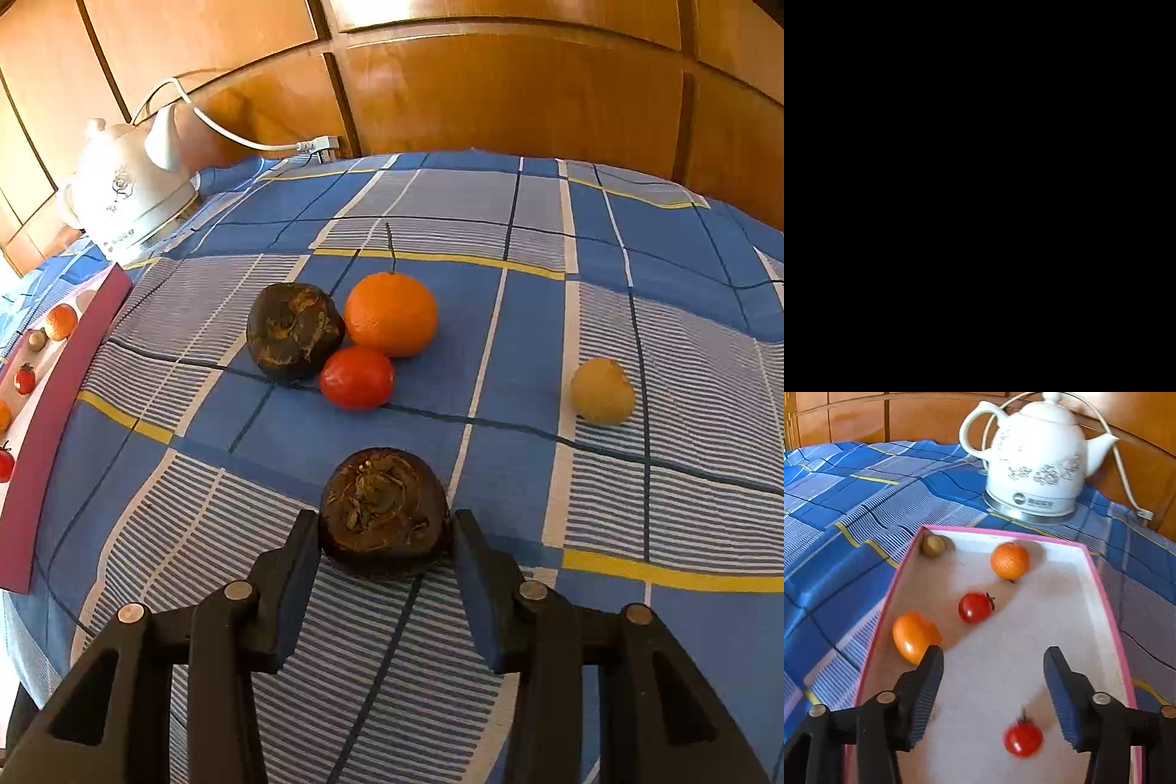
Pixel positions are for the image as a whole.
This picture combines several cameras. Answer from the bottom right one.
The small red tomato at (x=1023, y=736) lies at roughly 12.4 centimetres from the camera.
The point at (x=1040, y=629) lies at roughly 20.8 centimetres from the camera.
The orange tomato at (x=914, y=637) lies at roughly 16.2 centimetres from the camera.
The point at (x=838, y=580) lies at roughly 20.8 centimetres from the camera.
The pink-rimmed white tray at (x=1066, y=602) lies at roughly 23.2 centimetres from the camera.
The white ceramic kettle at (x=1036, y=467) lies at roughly 27.8 centimetres from the camera.
